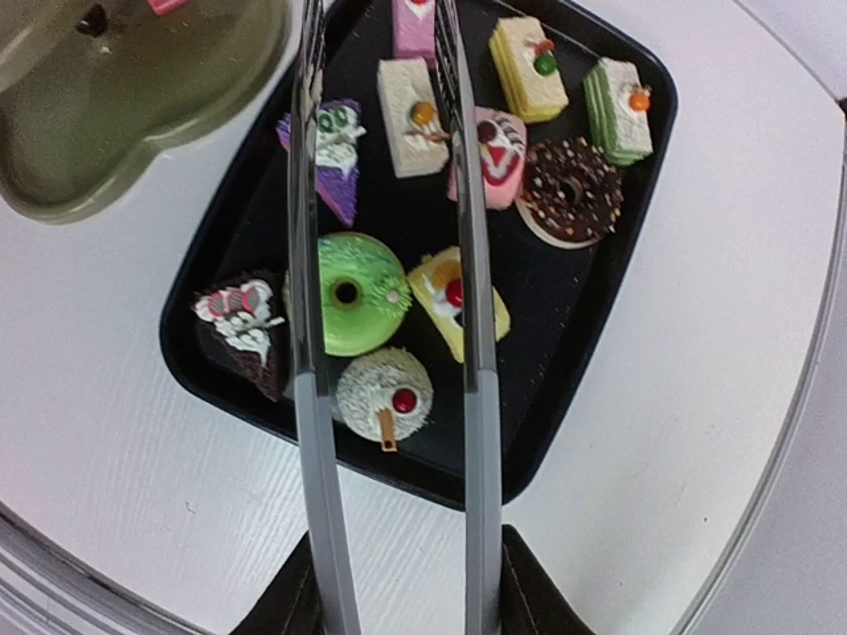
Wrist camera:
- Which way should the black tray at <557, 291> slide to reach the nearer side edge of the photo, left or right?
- Right
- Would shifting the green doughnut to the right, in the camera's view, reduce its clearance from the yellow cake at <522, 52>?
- Yes
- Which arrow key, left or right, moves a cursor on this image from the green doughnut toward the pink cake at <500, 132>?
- Right
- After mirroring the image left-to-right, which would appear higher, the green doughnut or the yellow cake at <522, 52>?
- The yellow cake
